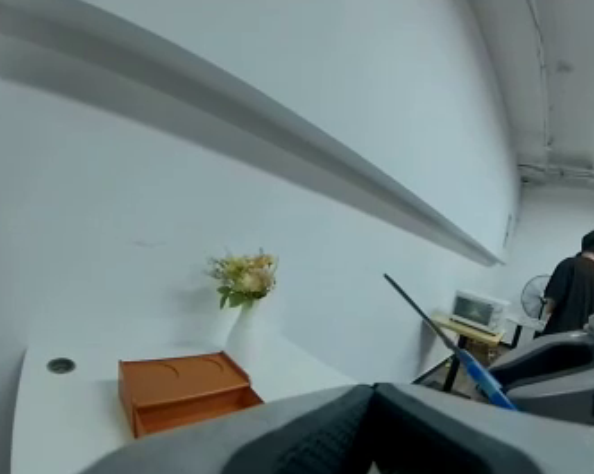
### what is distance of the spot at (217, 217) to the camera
826 millimetres.

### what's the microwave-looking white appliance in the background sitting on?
a small wooden-topped table

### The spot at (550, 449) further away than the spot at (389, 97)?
No.

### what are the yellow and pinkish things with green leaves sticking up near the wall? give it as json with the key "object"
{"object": "bouquet of flowers"}

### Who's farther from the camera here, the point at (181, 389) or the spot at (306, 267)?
The spot at (306, 267).

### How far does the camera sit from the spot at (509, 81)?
1913 millimetres.

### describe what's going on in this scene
it's a wide, tilted view of a white-walled room, with a white surface holding a brown container and a white vase of flowers. part of the gripper shows along the bottom, with a thin dark rod with a blue handle near it. in the background on the right there's a person in dark clothes, a fan and a white appliance.

